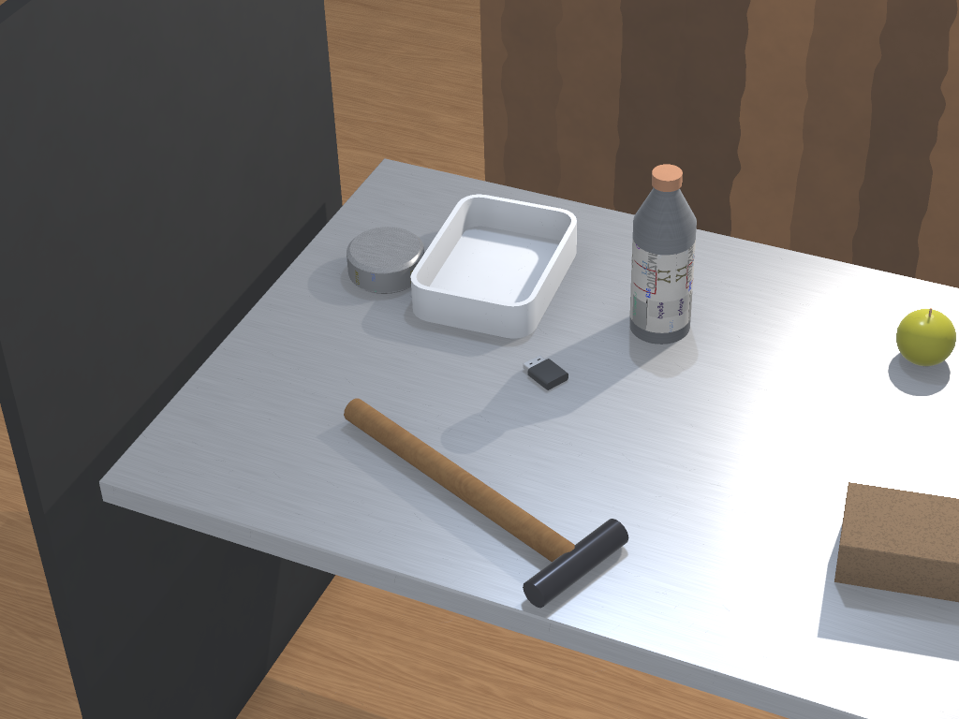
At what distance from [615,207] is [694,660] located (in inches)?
40.57

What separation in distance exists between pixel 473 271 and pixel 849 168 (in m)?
0.575

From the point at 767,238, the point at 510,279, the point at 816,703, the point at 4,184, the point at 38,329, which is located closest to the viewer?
the point at 816,703

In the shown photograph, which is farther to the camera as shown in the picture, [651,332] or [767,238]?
[767,238]

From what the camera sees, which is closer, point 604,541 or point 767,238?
point 604,541

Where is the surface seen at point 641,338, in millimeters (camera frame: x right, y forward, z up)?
(169, 1844, 22)

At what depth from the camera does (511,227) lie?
199.4 cm

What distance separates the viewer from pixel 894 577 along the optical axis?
5.076 ft

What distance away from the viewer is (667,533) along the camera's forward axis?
1.624 meters

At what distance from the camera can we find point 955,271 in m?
2.258

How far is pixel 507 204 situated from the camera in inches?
77.80

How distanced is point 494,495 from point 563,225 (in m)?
0.440

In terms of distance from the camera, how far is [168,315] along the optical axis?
6.185 feet

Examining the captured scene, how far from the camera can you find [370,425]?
5.641ft

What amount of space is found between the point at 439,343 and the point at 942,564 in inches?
22.91

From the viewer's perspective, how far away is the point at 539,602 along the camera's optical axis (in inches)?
60.96

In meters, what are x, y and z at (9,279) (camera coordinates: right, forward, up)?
(-0.428, 1.606, 0.073)
